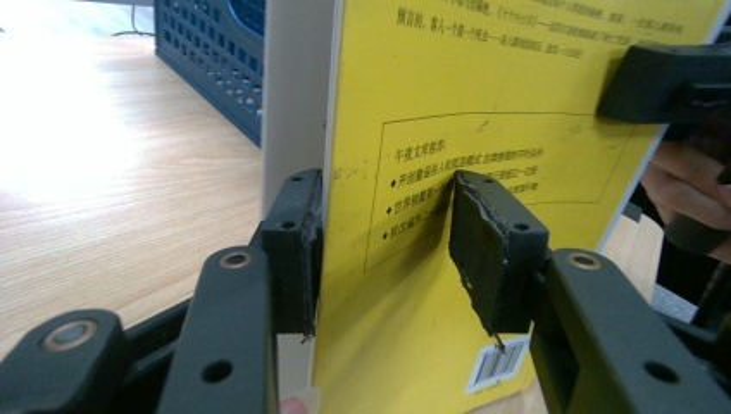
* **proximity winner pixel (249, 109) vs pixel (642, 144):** pixel (642, 144)
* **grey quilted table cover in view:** no
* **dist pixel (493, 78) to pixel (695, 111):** 93 mm
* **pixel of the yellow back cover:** (519, 88)
